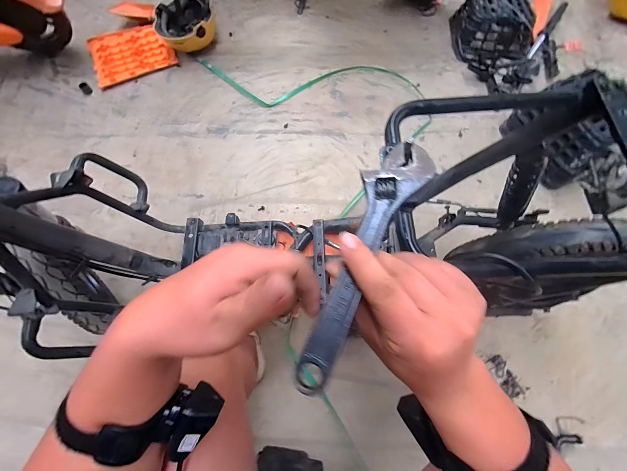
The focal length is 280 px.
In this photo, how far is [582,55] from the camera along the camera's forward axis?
118.5 cm

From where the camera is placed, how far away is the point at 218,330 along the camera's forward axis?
0.584 ft

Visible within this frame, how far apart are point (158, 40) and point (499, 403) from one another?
63.46 inches

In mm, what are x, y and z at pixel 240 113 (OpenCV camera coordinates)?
(-286, -476, 1114)

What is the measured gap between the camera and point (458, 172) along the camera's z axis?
0.49m

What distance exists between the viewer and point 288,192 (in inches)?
39.41

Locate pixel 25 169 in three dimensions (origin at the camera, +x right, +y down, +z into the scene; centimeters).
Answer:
(-104.3, -24.0, 103.1)

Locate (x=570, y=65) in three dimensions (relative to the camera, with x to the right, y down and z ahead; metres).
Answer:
(1.058, -0.697, 1.169)

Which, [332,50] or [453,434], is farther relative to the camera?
[332,50]

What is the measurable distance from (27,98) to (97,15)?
483mm

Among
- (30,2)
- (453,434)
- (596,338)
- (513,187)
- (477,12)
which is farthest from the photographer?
(477,12)

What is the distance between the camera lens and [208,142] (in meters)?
1.06

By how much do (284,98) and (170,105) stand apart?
0.45 metres

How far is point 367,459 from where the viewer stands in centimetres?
71.1

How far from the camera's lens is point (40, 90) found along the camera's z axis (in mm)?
1212

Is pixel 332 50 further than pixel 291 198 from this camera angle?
Yes

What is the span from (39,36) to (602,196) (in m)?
1.79

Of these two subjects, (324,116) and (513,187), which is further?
(324,116)

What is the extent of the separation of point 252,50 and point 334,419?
140.9 cm

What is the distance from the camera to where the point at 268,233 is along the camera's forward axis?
0.66 metres

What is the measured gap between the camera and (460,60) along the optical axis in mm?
1189

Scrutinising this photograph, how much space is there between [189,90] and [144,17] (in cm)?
47.7

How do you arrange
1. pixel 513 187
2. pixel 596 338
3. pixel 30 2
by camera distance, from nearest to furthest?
pixel 513 187, pixel 596 338, pixel 30 2
